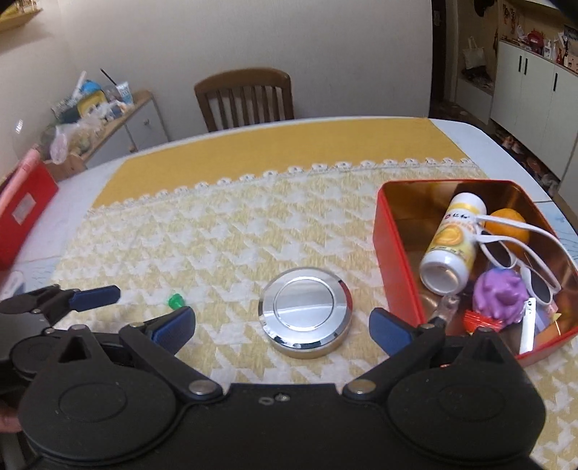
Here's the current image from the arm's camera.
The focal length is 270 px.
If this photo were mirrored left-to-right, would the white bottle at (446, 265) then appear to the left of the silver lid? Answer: yes
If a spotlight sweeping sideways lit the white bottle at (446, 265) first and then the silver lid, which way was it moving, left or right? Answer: left
